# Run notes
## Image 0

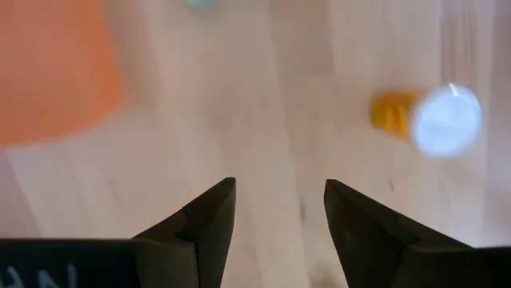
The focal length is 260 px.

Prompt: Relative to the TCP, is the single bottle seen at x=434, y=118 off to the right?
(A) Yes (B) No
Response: A

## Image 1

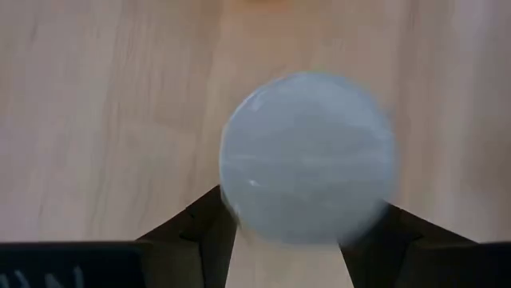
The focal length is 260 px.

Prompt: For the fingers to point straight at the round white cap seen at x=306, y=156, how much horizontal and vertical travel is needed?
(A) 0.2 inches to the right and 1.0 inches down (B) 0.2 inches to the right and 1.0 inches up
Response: B

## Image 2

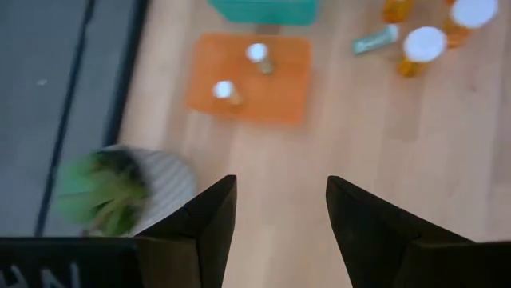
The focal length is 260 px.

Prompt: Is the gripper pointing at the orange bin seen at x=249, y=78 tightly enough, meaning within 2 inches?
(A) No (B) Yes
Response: B

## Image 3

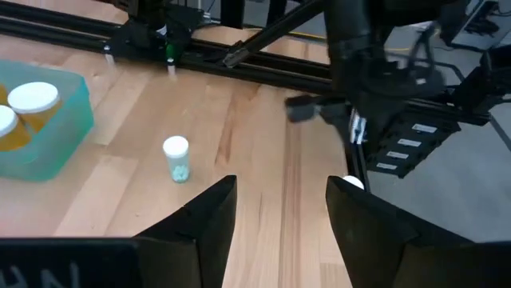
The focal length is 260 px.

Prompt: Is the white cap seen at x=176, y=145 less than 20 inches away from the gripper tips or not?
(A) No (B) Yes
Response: B

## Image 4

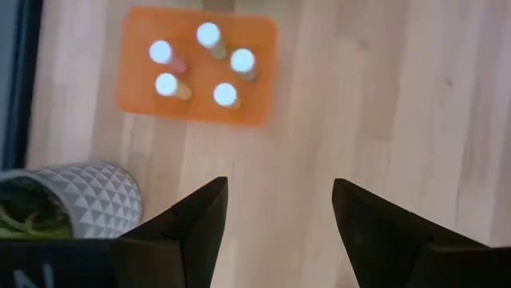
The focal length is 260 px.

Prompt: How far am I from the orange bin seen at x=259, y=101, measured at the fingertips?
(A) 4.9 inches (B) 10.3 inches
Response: B

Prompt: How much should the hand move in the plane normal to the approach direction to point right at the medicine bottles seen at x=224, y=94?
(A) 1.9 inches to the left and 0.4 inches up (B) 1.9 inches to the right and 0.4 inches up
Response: A

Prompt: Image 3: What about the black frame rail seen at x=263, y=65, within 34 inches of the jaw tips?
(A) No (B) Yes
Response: B

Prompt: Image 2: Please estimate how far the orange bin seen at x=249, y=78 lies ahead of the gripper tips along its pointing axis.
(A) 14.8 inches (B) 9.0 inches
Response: A

